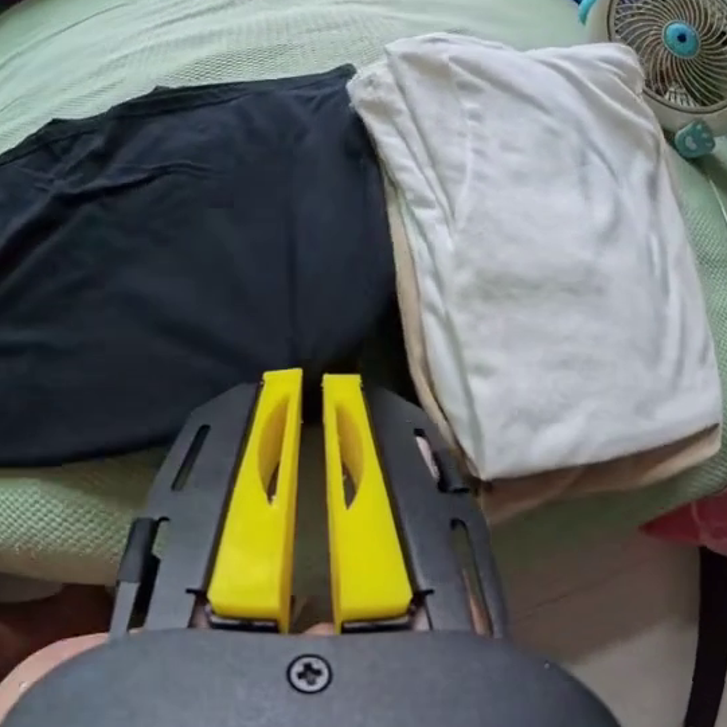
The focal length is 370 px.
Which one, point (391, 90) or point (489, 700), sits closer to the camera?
point (489, 700)

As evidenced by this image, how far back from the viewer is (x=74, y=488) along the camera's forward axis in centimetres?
18.3

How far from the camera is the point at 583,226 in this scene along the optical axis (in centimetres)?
17.1

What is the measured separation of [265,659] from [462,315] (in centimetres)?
14.3

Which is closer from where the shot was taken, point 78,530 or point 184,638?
point 184,638

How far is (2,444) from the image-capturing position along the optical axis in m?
0.177

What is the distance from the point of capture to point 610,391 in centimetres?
15.3

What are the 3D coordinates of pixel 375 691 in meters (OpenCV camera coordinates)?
(0.003, 0.045, 0.040)

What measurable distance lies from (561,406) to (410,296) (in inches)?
3.30

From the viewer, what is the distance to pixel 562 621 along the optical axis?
0.557m

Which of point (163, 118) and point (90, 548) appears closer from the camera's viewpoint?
point (90, 548)

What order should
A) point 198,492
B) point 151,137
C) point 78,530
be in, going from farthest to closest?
point 151,137
point 78,530
point 198,492

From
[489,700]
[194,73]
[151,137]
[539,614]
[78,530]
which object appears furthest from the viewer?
[539,614]

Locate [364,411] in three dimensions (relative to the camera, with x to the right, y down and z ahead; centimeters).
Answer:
(0.0, 1.3, 9.9)

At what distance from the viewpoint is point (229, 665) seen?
40 mm

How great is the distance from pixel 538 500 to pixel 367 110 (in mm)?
231

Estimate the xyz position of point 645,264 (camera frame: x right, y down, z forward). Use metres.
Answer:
(0.164, -0.059, 0.182)

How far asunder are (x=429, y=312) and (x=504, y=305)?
1.32 inches

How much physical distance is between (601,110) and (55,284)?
40.0 centimetres

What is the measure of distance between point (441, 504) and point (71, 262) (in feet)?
0.930

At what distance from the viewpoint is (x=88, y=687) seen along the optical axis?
32 millimetres

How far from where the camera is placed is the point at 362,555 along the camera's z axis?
0.214ft

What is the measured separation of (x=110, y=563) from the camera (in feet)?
0.609
